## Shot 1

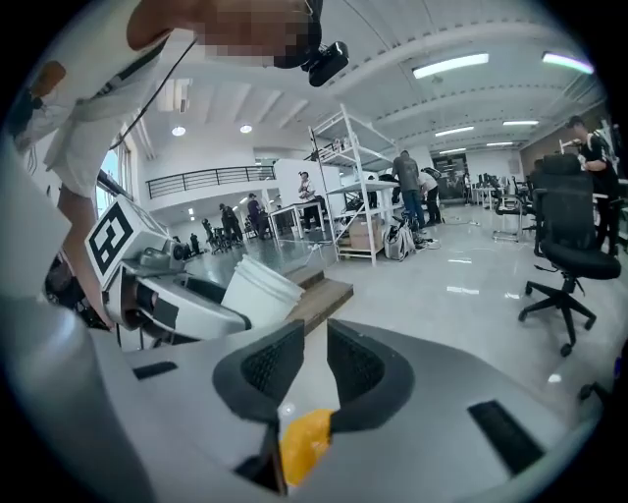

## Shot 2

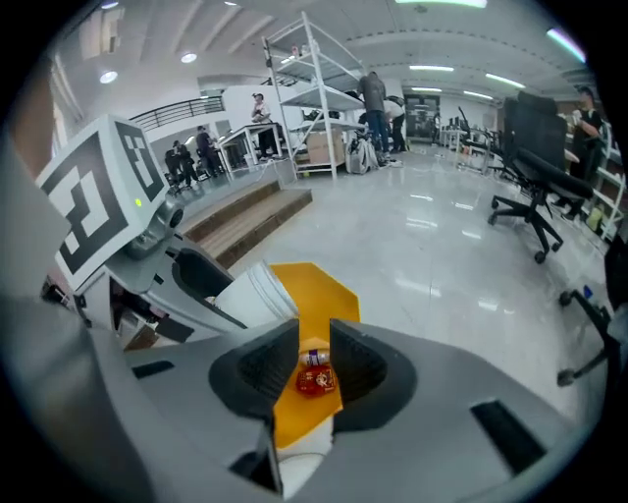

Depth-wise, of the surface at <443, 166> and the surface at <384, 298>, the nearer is the surface at <384, 298>.
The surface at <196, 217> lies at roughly 0.91 m from the camera.
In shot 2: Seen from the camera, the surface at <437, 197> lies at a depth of 0.89 m.
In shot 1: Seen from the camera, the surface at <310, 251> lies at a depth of 1.89 m.
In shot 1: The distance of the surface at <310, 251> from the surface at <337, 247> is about 0.41 m.
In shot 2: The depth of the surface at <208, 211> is 0.93 m.
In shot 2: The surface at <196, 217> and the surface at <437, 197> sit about 1.79 m from each other.
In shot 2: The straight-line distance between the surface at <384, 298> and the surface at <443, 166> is 2.40 m.
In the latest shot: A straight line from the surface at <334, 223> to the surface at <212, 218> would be 0.80 m long.
